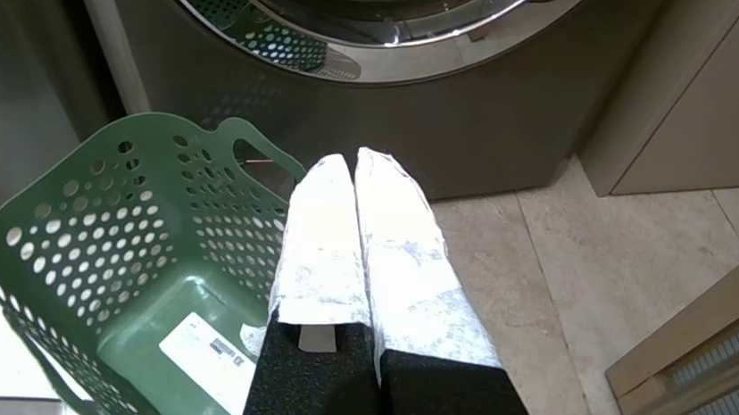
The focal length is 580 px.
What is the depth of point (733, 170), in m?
0.875
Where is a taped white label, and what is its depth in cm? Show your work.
Position in the image: (197, 349)
Opposite edges: (196, 384), (232, 345)
Span in pixels = √((232 − 196)² + (384 − 345)²) = 53 px
Real span ≈ 6.8 cm
Depth = focal length × real span / span in pixels = 580 × 6.8 / 53 = 74.4 cm
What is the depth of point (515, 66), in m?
0.686
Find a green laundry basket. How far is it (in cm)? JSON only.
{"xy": [129, 248], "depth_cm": 75.3}
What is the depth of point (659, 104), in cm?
75.7
